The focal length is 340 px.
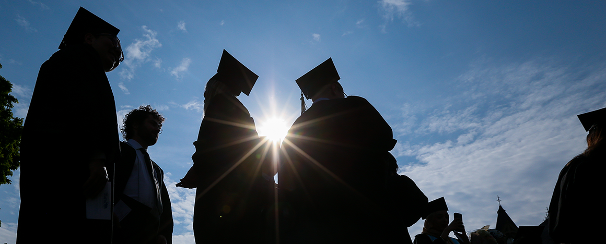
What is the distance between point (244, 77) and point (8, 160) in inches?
542

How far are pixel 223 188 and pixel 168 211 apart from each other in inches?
60.5

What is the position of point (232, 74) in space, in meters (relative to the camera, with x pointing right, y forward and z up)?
(-0.73, 3.57, 0.50)

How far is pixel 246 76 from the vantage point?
3738 millimetres

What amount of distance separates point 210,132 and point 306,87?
1166 millimetres

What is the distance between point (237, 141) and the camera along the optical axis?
2.99 m

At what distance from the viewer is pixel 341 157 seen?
8.23 ft

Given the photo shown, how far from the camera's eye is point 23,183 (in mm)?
1725

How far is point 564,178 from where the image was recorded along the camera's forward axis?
3.21 meters

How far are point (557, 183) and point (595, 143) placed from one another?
0.50 meters

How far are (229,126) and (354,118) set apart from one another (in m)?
1.10

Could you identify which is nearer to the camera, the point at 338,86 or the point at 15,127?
the point at 338,86

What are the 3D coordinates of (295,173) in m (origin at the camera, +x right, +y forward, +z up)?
(-0.05, 2.66, -0.40)

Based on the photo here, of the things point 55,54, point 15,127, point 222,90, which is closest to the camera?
point 55,54

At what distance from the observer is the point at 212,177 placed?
2832 mm

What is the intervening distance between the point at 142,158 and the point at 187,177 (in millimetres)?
978

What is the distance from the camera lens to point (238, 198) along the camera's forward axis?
2.81 m

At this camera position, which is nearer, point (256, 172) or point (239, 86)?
point (256, 172)

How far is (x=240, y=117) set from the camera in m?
3.12

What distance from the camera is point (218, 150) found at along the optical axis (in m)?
2.88

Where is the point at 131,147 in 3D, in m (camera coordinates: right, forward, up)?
(-1.84, 3.70, -0.28)

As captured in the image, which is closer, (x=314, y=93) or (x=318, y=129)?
(x=318, y=129)

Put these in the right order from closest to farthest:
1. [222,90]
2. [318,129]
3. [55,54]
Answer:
[55,54]
[318,129]
[222,90]
